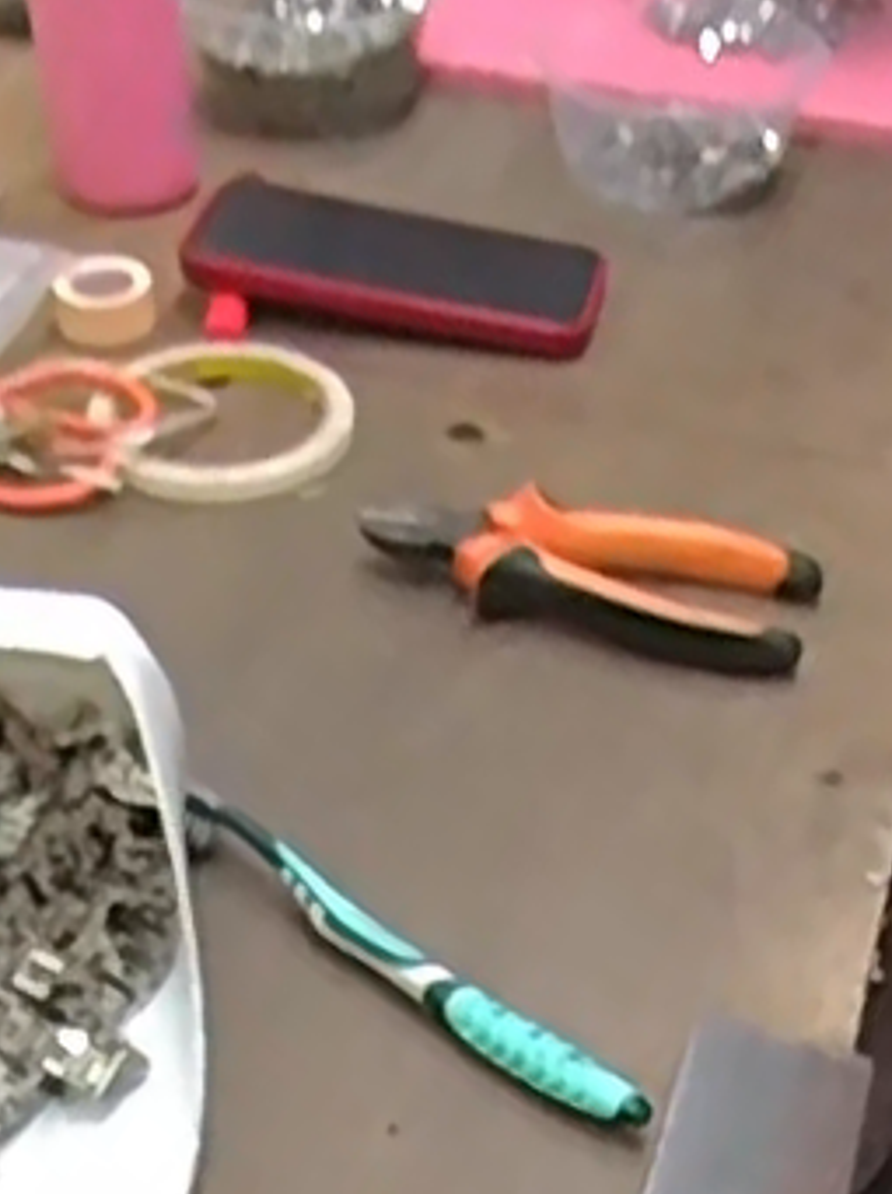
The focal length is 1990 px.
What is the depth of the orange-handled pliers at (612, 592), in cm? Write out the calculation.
Opposite edges: (360, 531), (797, 634)
Real span across the line of sight ≈ 15.1 cm
Span in the image = √((797 - 360)² + (634 - 531)²) = 449 px
Depth = focal length · real span / span in the image = 1990 · 15.1 / 449 = 66.9 cm
